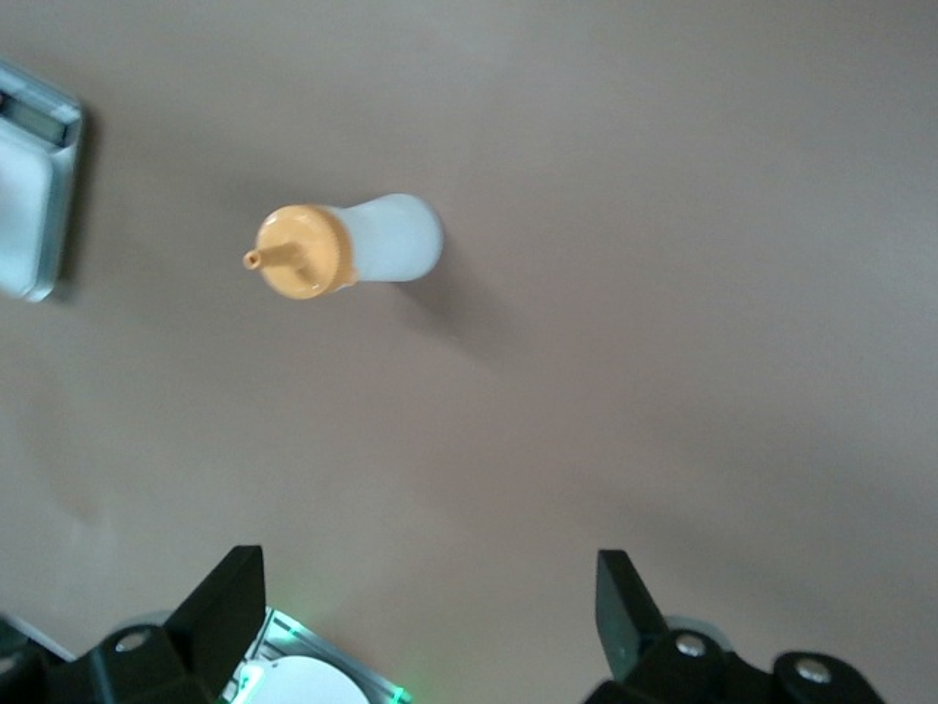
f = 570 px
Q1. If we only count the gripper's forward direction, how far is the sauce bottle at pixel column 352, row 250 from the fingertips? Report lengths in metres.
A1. The sauce bottle at pixel column 352, row 250: 0.179 metres.

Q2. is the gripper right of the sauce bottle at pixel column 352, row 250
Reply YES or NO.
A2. YES

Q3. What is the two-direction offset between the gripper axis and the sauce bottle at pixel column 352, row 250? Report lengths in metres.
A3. Go 0.057 metres to the left and 0.100 metres up.

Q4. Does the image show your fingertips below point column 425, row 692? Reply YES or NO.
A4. NO.

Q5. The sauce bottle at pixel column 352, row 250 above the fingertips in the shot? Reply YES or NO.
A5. YES.

